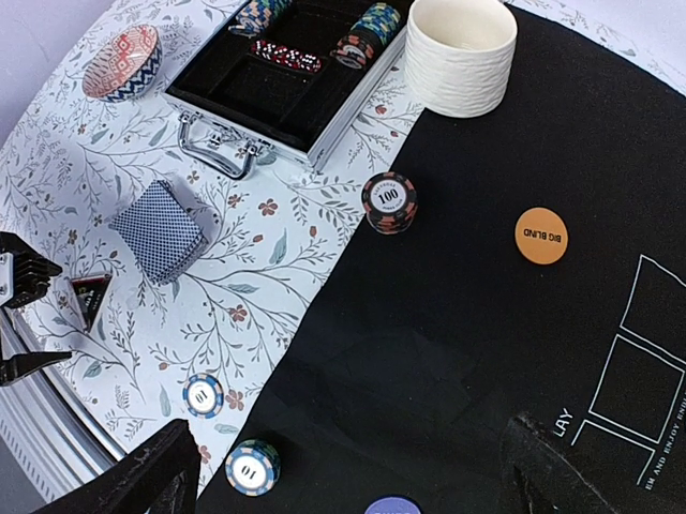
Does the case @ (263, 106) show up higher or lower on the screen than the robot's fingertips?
higher
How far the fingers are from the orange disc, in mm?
250 mm
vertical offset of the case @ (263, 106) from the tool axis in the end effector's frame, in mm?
77 mm up
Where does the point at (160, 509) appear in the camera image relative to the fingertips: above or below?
below
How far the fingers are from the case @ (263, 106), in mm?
327 mm
